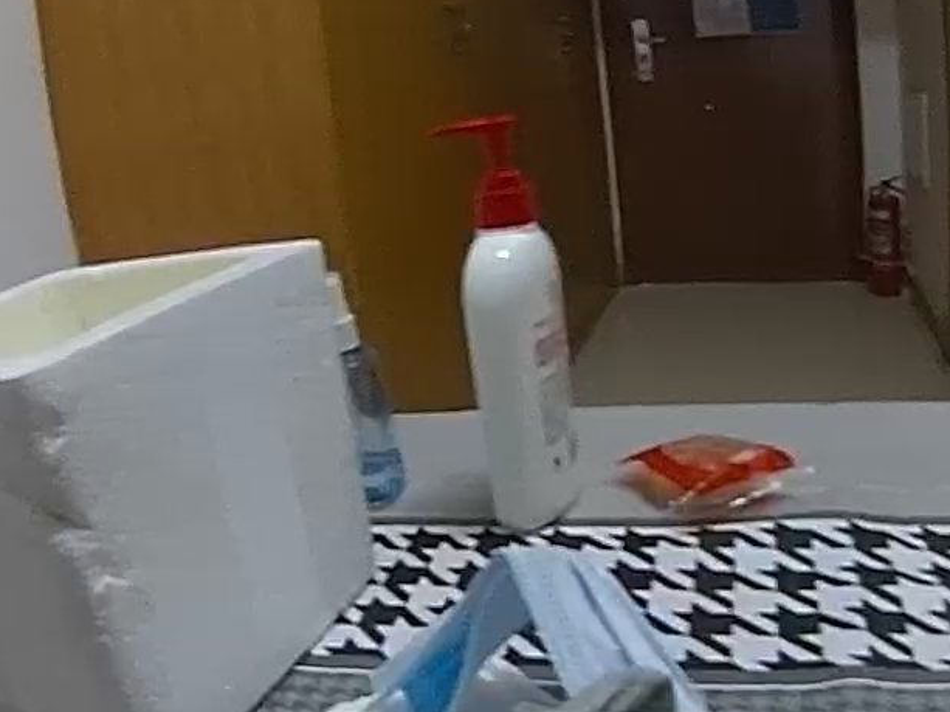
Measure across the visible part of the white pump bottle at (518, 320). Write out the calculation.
Physical size: about 4.9 cm
Endpoints: (464, 328), (564, 315)
Size in pixels = sqrt((564 - 464)^2 + (328 - 315)^2) = 101 px
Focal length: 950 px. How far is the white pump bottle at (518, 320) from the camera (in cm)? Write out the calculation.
Depth = focal length * physical size / size in pixels = 950 * 4.9 / 101 = 46.1 cm
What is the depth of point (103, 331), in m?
0.281
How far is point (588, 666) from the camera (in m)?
0.292
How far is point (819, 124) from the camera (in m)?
3.528
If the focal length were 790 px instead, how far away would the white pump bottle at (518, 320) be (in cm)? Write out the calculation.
Depth = focal length * physical size / size in pixels = 790 * 4.9 / 101 = 38.3 cm
